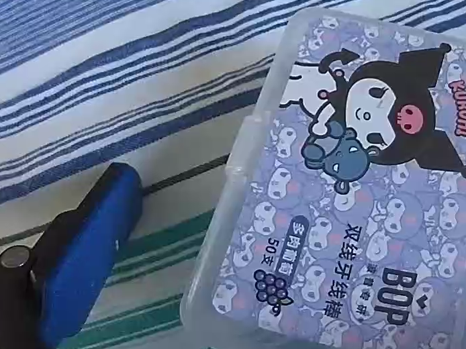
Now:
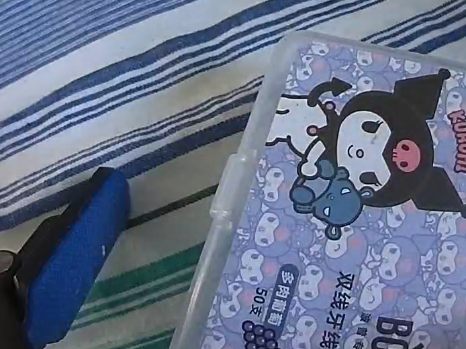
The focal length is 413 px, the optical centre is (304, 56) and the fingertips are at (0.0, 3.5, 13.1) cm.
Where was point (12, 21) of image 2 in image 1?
[30, 4]
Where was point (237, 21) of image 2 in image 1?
[250, 4]
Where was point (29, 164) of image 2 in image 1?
[46, 135]
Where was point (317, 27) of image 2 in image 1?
[327, 8]
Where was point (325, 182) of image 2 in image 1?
[334, 141]
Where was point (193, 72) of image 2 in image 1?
[208, 50]
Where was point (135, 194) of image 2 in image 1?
[150, 163]
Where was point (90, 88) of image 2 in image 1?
[108, 65]
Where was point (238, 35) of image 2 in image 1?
[250, 17]
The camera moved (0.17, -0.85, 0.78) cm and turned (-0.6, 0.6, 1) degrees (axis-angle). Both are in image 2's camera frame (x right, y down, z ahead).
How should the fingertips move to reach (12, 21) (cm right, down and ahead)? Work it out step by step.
Same point in image 1: (30, 4)
Lens distortion: too large to triangulate
Depth by eye ≈ 15.4 cm
Right of the camera ≈ -13.3 cm
Down from the camera ≈ -1.6 cm
From the fingertips = (right, down, depth) - fingertips = (-13.3, -1.6, 15.4) - (0.0, 3.5, 13.1) = (-13.3, -5.1, 2.3) cm
If I closed now, would that point be between the fingertips? no
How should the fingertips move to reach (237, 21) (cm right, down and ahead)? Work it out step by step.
Same point in image 1: (250, 4)
Lens distortion: small
With the camera's turn undone = (250, 4) rotated by (0.6, -0.6, -1) degrees = (245, 1)
Disparity in y = 1 - 21 = -20 px
Pixels from centre = 1 - 56 = -55 px
Depth = (focal length × move down - pixels from centre × move ahead) / disparity = (413 × (-0.85) - (-55) × 0.78) / (-20) = (-351.05 - (-42.9)) / (-20) = -308.15 / (-20) = 15.4 cm
Right of the camera = (x - centre x) × depth / focal length = (237 - 304) × 15.4 / 413 = -2.5 cm
Down from the camera = (y - centre y) × depth / focal length = (21 - 56) × 15.4 / 413 = -1.3 cm
From the fingertips = (right, down, depth) - fingertips = (-2.5, -1.3, 15.4) - (0.0, 3.5, 13.1) = (-2.5, -4.8, 2.3) cm
If I closed now, would that point be between the fingertips? no
